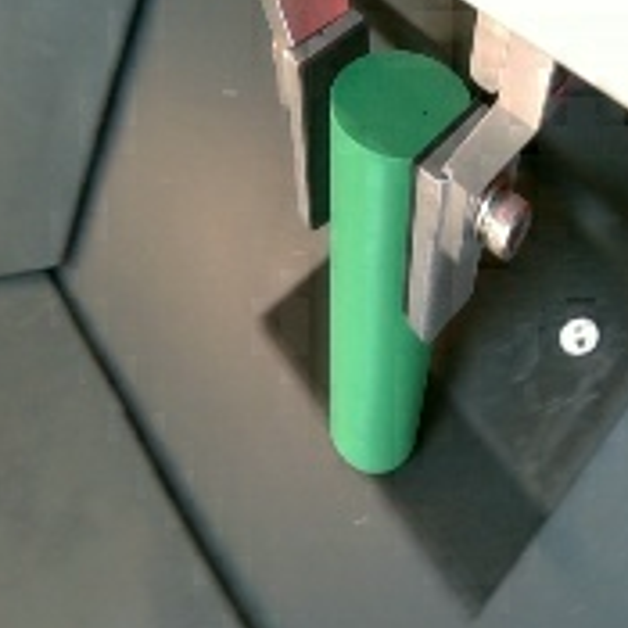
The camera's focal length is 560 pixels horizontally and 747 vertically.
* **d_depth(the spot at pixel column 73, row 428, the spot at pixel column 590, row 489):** 15.2 cm.
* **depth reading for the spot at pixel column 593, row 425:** 18.3 cm.
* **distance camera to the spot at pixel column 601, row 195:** 18.4 cm.
